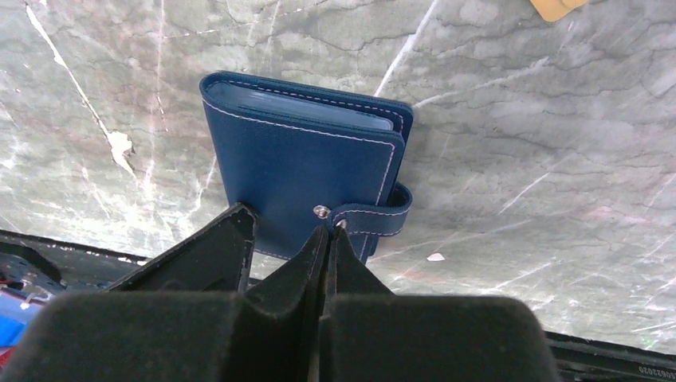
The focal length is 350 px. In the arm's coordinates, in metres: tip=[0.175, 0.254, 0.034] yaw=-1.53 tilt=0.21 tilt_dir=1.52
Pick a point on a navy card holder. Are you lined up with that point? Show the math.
Navy card holder: pixel (311, 139)
Spot straight below the gripper: (343, 188)
Gap right in the image ≈ -0.007 m
Gap up in the image ≈ 0.044 m
Image right, in the arm's axes = (cos(yaw), sin(yaw)) = (cos(-1.53), sin(-1.53)) = (0.041, -0.999)
Image up, in the arm's axes = (-sin(yaw), cos(yaw)) = (0.999, 0.041)
Move = gap right × image right + gap up × image up = -0.007 × (0.041, -0.999) + 0.044 × (0.999, 0.041) = (0.044, 0.009) m
Target = tip + move = (0.175, 0.254) + (0.044, 0.009) = (0.219, 0.263) m
Length of the move = √(0.044² + 0.009²) = 0.045 m
Lined up (within 0.02 m)? 0.045 ≥ 0.02, so no
